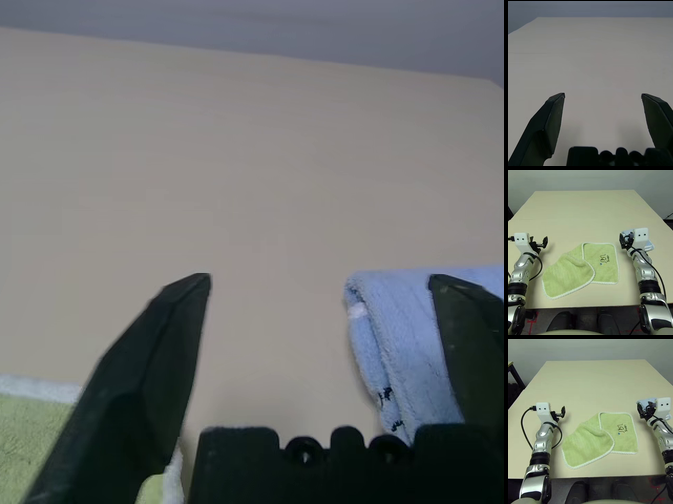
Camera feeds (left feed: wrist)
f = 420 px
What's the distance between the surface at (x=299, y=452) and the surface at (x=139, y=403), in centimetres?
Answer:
Around 3 centimetres
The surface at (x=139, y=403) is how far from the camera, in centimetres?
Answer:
Around 8 centimetres
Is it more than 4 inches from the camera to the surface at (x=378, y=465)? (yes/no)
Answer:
No
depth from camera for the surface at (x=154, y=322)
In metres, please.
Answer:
Around 0.09 metres
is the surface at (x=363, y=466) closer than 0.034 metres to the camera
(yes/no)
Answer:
No
